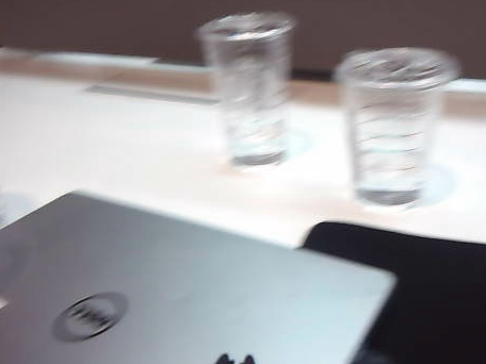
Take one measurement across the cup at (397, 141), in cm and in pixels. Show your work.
Physical size ≈ 13.6 cm
Edge pixels: (397, 48), (397, 204)
Size in pixels = 204 - 48 = 156 px
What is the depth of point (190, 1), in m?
0.832
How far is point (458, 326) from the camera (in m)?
0.303
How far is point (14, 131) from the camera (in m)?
0.683
